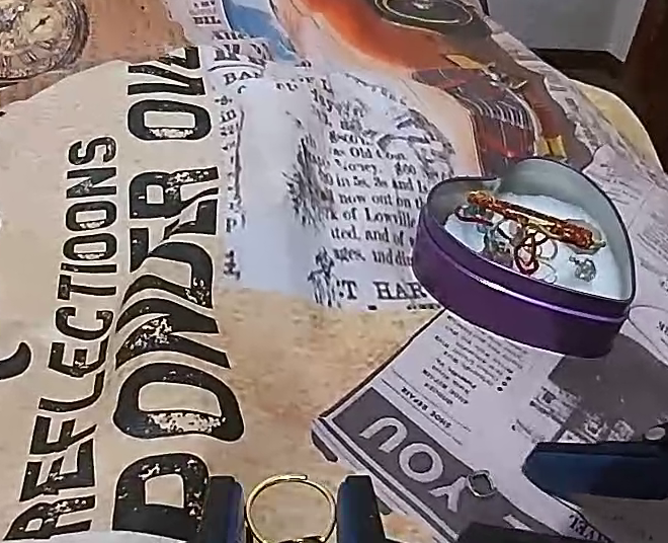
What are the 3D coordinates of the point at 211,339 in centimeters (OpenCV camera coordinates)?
(-4.1, 2.3, 20.4)

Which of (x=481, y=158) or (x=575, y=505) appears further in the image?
(x=481, y=158)

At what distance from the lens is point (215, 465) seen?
0.159 metres

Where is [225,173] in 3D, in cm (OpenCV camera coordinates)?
(-4.9, -4.5, 27.8)

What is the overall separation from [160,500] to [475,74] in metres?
0.460

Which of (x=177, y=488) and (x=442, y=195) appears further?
(x=442, y=195)

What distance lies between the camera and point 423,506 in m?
0.190

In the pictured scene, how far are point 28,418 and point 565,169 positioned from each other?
0.265 m

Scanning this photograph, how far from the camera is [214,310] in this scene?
0.726 ft

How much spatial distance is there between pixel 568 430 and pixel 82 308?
188 mm

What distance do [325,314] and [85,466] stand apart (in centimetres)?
12.1

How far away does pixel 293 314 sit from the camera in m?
0.237

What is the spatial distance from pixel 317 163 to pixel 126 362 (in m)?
0.149

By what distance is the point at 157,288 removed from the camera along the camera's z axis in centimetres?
21.1

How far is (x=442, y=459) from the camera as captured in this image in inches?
8.10

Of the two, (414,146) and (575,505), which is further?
(414,146)

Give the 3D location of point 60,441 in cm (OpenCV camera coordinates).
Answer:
(-7.9, 4.8, 16.2)

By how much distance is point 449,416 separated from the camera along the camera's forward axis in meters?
0.221

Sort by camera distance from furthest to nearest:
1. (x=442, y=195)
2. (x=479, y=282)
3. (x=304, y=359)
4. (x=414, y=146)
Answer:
1. (x=414, y=146)
2. (x=442, y=195)
3. (x=479, y=282)
4. (x=304, y=359)

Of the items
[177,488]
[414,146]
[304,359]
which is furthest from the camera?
[414,146]

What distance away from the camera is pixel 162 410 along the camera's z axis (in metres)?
0.166

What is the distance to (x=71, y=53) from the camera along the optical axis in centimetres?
44.0
